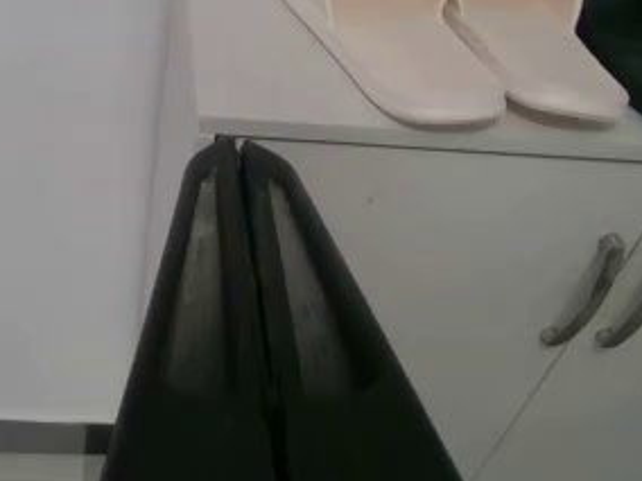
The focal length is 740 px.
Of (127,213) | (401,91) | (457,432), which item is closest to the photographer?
(401,91)

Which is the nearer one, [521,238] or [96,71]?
[521,238]

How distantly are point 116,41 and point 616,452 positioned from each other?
0.431m

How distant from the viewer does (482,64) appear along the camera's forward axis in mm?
334

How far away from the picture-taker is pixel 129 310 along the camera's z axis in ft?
2.206

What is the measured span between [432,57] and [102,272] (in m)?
0.404

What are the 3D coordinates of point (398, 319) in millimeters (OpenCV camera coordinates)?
(37, 39, 389)

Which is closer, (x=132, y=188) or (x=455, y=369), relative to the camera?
(x=455, y=369)

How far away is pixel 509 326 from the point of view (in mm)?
412

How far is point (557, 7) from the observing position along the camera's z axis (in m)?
0.391

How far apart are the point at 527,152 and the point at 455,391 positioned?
6.70 inches

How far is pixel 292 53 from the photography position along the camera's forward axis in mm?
331

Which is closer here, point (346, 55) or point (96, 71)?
point (346, 55)

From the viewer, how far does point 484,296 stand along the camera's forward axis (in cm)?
39.0

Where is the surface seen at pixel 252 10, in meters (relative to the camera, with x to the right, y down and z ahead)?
(-0.034, -0.113, 0.355)

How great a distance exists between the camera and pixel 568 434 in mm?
501

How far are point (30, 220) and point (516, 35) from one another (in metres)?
0.408

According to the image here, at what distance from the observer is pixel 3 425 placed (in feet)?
2.479

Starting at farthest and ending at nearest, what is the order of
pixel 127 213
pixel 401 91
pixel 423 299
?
pixel 127 213, pixel 423 299, pixel 401 91

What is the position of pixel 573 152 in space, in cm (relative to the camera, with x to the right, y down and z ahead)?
(10.4, -3.8, 33.6)

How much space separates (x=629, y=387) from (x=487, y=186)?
0.665 feet

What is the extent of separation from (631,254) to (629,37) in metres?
0.108

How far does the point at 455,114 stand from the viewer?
0.995 ft
